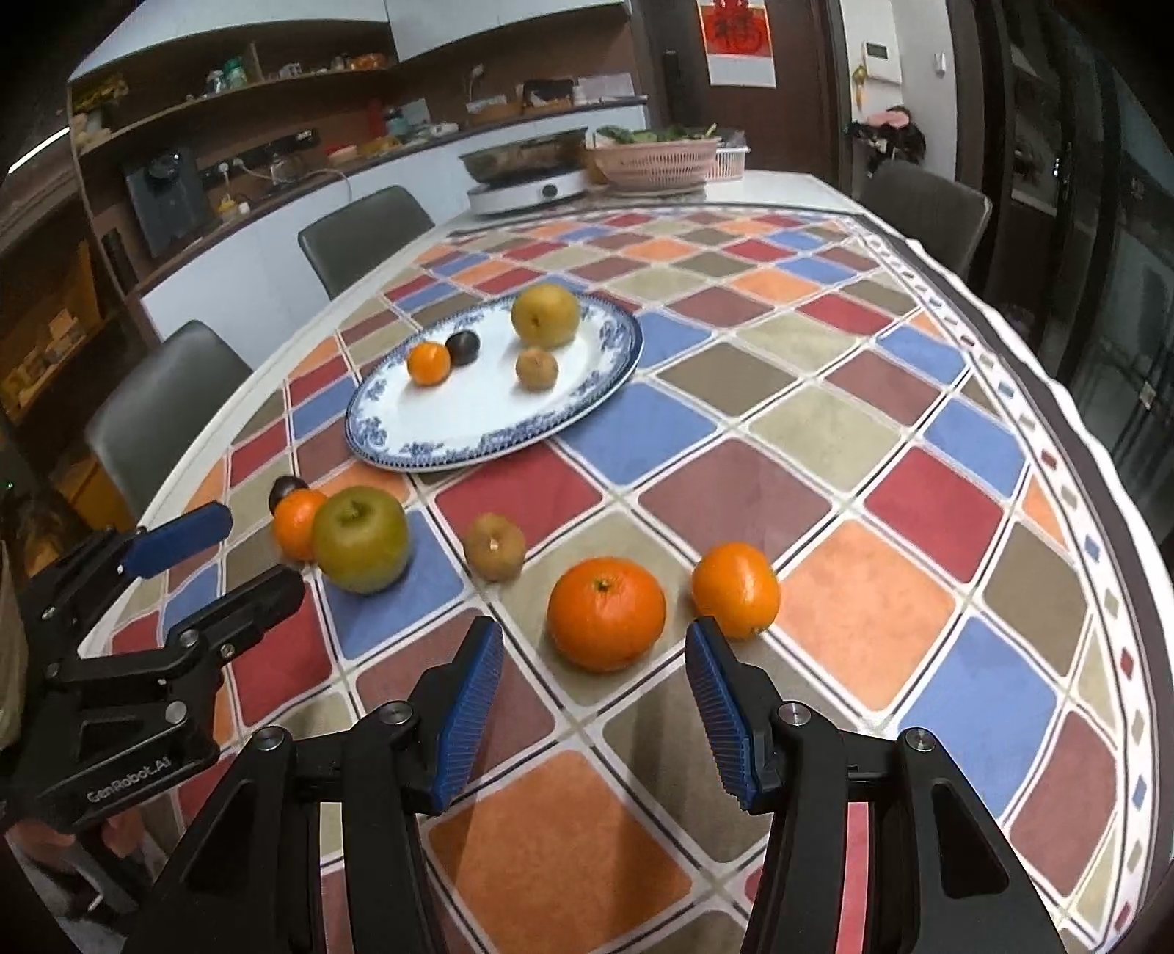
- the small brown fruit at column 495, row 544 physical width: 27 mm
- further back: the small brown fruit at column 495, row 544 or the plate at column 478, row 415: the plate
